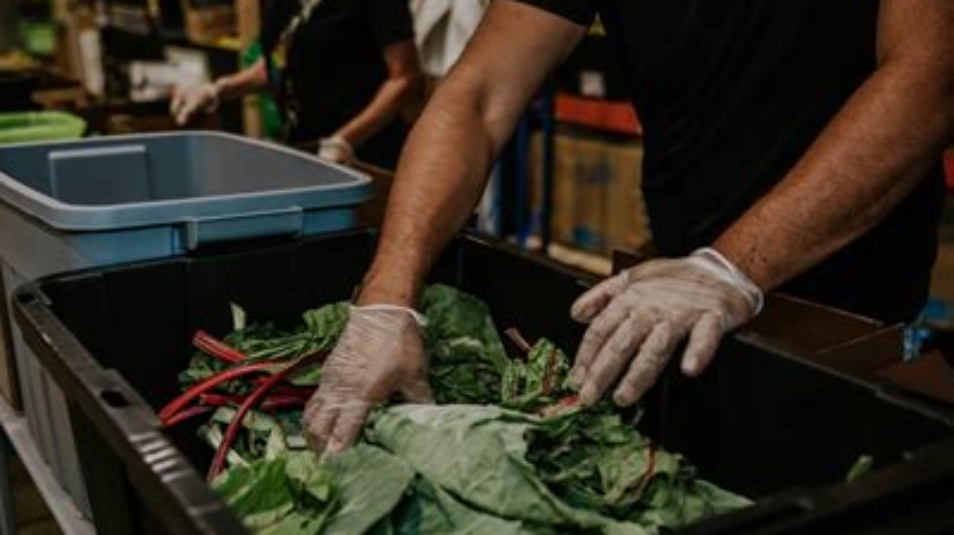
In camera coordinates, the plastic container near (143,222) has a depth of 175 cm.
In camera coordinates, the pile of greens has a depth of 146 cm.
In camera coordinates, the point at (700,307) has a depth of 156 cm.
In camera coordinates, the point at (705,288) has a depth of 158 cm.
In camera coordinates, the point at (653,414) has a depth of 164 cm.
